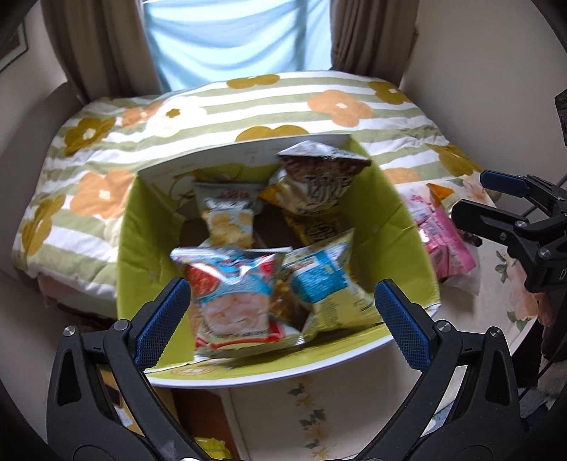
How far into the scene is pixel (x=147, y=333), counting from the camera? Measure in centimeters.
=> 6.3 centimetres
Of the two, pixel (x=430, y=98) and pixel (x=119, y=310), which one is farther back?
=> Pixel (x=430, y=98)
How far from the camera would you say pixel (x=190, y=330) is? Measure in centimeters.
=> 25.5 centimetres
